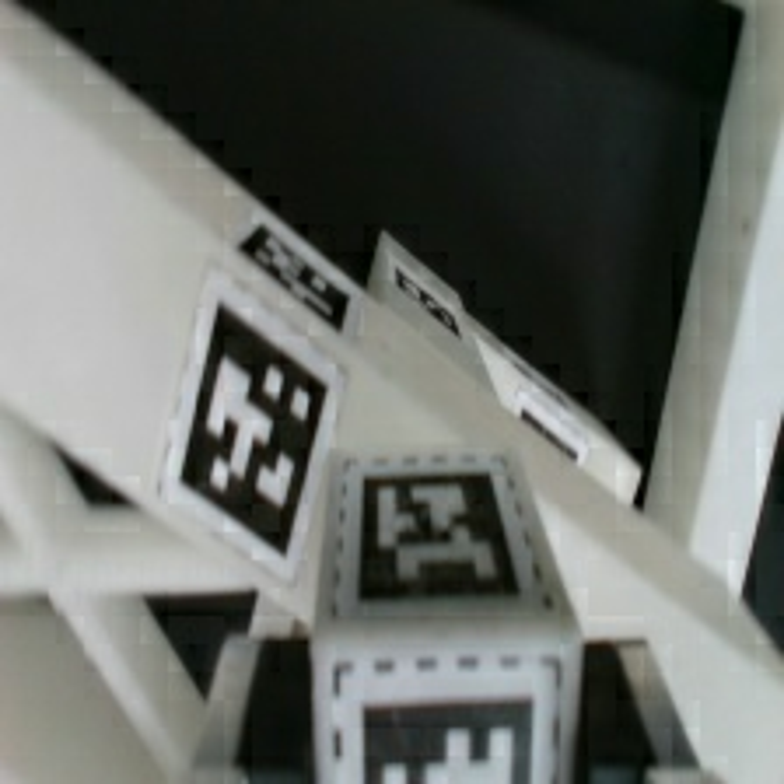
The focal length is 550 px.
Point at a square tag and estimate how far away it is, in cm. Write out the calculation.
Location: (253, 421)
Endpoints: (180, 409), (326, 444)
Span in the image = √((326 − 180)² + (444 − 409)²) = 150 px
Physical span ≈ 3.1 cm
Depth = focal length × physical span ÷ span in the image = 550 × 3.1 ÷ 150 = 11.4 cm
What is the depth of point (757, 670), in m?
0.133
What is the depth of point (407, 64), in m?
0.179
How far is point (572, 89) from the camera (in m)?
0.182
